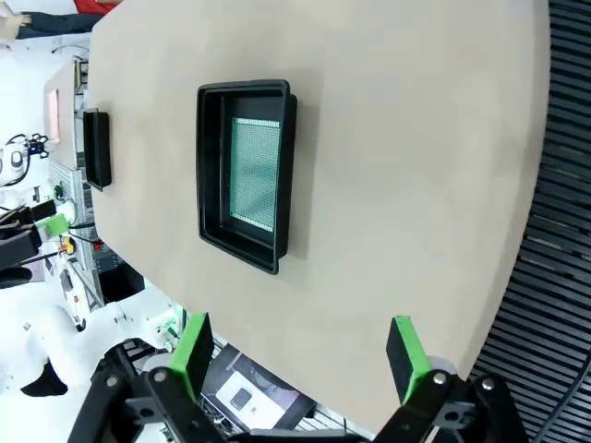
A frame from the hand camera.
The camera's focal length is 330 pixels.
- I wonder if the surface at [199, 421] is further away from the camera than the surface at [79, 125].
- No.
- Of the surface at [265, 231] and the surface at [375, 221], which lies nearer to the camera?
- The surface at [375, 221].
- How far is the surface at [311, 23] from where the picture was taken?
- 0.274 meters.
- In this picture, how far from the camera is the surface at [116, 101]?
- 0.580 meters.
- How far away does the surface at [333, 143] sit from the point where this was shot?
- 0.293 meters.
